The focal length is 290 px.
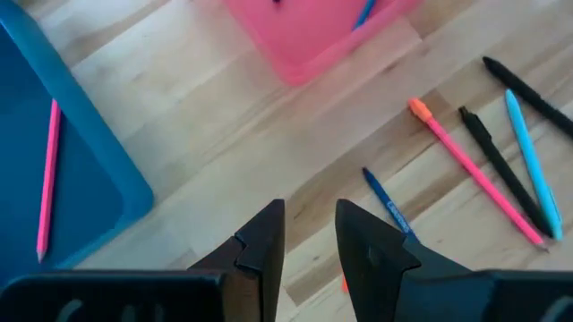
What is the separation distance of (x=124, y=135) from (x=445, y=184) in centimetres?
31.0

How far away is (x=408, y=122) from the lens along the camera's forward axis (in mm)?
277

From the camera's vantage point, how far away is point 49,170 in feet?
0.875

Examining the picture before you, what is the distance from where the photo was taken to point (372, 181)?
0.270 m

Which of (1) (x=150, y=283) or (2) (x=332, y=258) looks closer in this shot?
(1) (x=150, y=283)

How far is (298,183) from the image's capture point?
273 millimetres

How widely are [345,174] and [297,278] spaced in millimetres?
106

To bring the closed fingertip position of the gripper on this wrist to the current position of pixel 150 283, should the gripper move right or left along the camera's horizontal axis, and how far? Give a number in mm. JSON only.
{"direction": "left", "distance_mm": 27}

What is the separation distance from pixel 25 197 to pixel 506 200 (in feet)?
1.484

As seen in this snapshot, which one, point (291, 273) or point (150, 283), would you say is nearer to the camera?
point (150, 283)

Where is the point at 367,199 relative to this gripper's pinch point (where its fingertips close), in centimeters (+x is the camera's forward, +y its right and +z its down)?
(16.3, 6.4, 1.5)

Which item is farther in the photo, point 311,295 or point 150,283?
point 311,295

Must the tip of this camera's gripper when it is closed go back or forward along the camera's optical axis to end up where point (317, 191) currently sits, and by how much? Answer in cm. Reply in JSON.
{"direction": "forward", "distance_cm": 16.3}

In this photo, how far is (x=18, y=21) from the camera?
245mm

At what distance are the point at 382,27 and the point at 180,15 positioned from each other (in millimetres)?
200

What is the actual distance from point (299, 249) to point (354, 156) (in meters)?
0.101

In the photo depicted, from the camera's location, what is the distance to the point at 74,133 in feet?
0.901

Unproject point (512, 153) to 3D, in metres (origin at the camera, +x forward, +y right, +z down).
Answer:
(0.274, 0.214, -0.010)

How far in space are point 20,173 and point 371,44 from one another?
358 millimetres

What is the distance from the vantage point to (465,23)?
0.283 meters

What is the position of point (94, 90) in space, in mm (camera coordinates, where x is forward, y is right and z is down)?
(280, -189, -71)

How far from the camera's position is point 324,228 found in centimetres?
27.1

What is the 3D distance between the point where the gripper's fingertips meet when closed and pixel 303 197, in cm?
16.4

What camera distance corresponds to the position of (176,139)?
276 mm

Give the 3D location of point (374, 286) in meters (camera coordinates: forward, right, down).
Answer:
(0.074, 0.022, 0.031)
